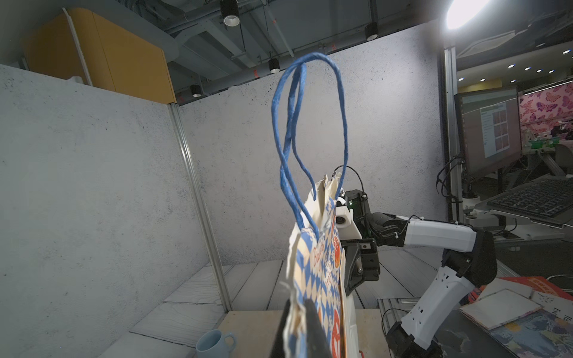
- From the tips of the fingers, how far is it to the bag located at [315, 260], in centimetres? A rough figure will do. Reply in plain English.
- Distance from the claw tips to the bag is estimated at 3cm.
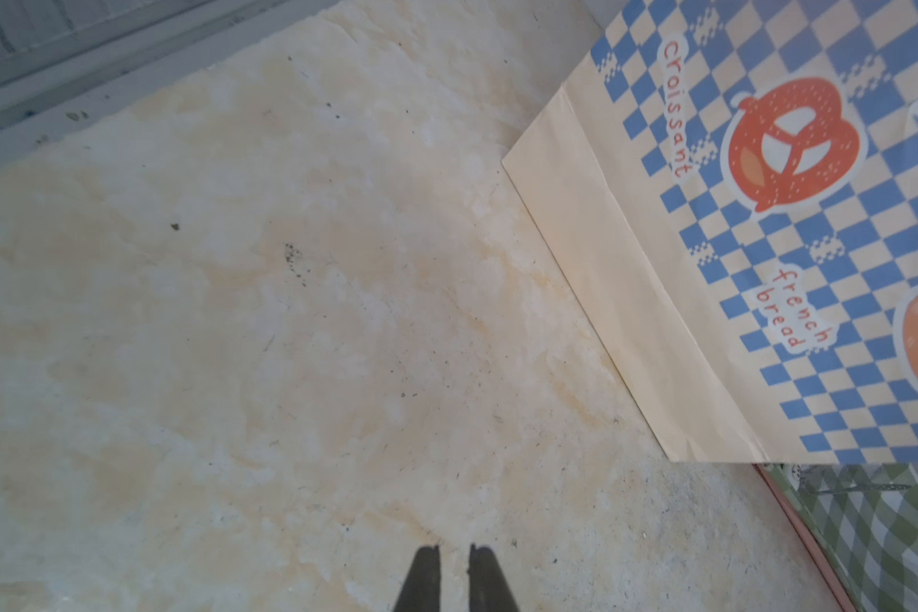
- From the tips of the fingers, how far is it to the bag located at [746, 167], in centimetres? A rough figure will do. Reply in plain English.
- Distance from the claw tips to the bag is estimated at 21cm.
